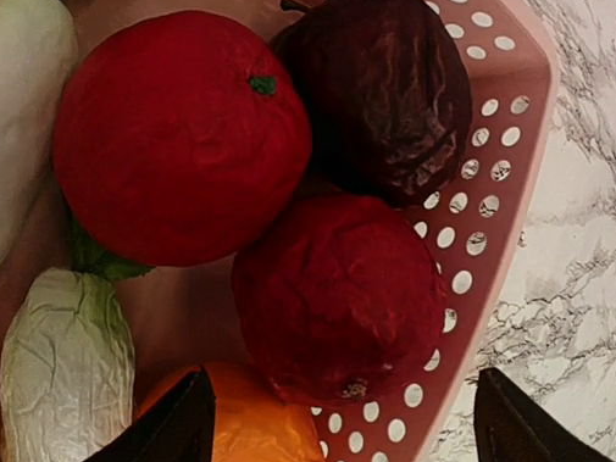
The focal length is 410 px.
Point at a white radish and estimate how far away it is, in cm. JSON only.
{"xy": [10, 53], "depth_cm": 8.4}
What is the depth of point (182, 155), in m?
0.089
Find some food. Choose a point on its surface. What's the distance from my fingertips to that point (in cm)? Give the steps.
Where the fingertips would meet: at (343, 393), depth ≈ 9.3 cm
Food: at (340, 296), depth ≈ 10.4 cm
Ahead = object depth - fingertip depth = 10.4 - 9.3 = 1.1 cm
Right of the fingertips ≈ -0.1 cm
Down from the fingertips ≈ -2.3 cm
Distance = √(ahead² + right² + down²) = √(1.1² + (-0.1)² + (-2.3)²) = 2.6 cm
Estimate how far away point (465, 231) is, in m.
0.148
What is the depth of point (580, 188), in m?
0.310
